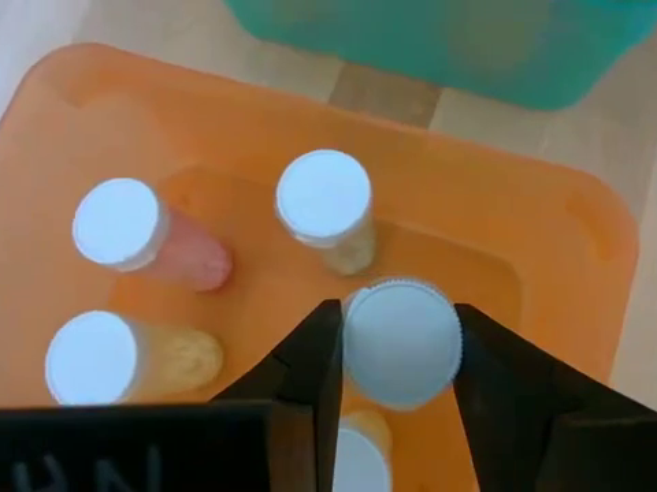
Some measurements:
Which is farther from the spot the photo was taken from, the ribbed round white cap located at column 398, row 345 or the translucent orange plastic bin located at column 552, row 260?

translucent orange plastic bin

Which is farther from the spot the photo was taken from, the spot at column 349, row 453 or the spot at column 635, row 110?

spot at column 635, row 110

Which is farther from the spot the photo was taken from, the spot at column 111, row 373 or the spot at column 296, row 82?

spot at column 296, row 82

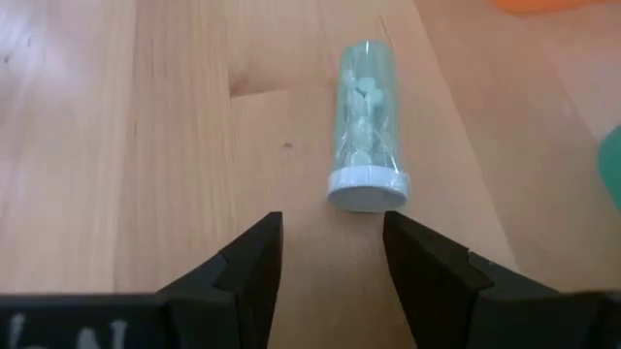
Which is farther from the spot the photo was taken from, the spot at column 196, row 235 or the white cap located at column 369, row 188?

spot at column 196, row 235

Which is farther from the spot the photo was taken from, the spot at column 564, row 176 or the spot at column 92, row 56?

spot at column 92, row 56

